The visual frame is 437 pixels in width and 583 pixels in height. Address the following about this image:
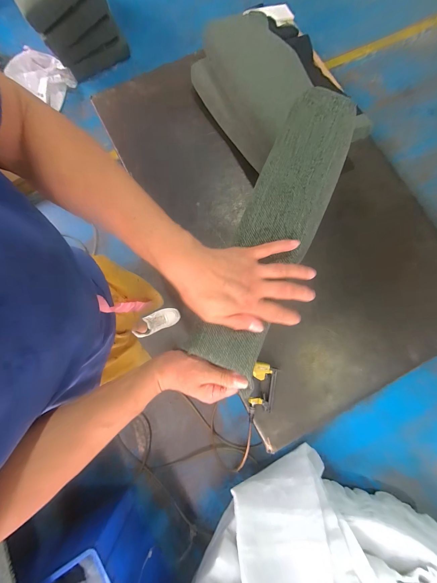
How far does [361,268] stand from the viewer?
108.5cm

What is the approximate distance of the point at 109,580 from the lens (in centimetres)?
81.8

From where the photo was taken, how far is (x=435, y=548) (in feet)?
2.966

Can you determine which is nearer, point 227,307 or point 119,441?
point 227,307

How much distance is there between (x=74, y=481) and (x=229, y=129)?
1868 mm

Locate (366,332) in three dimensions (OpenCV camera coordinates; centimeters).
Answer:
(64.8, 17.9, 100.2)

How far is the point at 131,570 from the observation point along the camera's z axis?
33.94 inches

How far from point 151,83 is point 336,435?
2.090 metres

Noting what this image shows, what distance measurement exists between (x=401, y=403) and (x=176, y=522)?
124.3 centimetres

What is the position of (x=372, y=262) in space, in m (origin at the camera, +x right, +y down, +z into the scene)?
(0.724, -0.138, 1.074)

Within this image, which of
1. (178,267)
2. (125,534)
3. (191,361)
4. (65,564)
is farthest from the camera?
(125,534)

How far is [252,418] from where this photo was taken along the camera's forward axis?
0.942m

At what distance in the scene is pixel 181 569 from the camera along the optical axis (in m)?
1.009

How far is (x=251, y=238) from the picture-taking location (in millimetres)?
313

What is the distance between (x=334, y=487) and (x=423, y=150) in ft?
6.552

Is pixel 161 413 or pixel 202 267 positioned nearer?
pixel 202 267

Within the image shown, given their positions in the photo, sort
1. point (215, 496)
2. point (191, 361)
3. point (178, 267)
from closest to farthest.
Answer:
point (178, 267)
point (191, 361)
point (215, 496)

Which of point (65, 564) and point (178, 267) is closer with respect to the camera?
point (178, 267)

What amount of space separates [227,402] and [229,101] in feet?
5.145

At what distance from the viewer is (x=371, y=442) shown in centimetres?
115.6

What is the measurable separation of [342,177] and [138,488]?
1.890m

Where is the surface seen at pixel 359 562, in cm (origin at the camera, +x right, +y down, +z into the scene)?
(54.6, 104.8, 88.1)

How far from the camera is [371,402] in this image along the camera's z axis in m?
1.188
